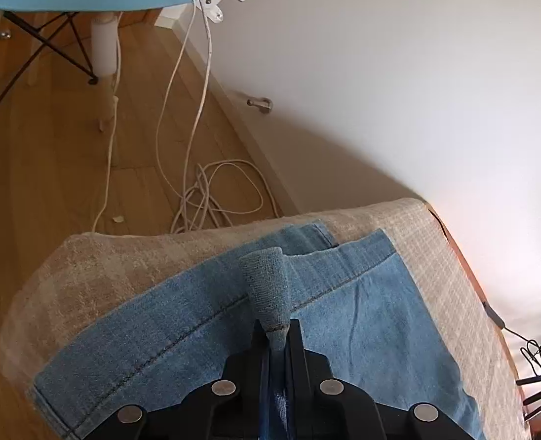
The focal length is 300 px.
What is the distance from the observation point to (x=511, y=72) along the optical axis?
43.1cm

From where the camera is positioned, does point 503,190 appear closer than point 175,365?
No

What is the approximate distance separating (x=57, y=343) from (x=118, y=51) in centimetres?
48.4

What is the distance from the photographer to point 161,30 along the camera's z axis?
106.5 centimetres

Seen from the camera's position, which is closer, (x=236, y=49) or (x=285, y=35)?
(x=285, y=35)

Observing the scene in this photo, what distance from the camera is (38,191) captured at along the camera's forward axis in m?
0.458

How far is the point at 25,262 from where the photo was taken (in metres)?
0.383

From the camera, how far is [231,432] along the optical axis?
61 mm

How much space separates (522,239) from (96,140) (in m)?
0.949

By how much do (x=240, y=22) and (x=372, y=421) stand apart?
1.156 m

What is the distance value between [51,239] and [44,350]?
16.92 inches

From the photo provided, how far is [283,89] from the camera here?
836 millimetres

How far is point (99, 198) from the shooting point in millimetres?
540

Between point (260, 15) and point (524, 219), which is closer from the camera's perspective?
point (524, 219)

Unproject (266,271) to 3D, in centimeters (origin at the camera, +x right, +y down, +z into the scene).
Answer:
(-0.2, 2.4, 14.3)

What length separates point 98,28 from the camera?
34.0 centimetres

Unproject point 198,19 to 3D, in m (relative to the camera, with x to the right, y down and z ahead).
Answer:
(-0.306, -0.864, 1.072)

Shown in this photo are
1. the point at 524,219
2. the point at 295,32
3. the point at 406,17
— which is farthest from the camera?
the point at 295,32

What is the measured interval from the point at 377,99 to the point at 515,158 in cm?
34.5

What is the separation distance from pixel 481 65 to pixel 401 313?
1.921 ft

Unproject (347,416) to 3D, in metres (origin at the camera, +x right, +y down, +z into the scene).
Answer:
(0.018, 0.046, 0.060)

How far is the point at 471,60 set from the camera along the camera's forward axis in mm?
488

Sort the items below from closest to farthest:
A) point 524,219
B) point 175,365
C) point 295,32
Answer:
point 175,365 → point 524,219 → point 295,32
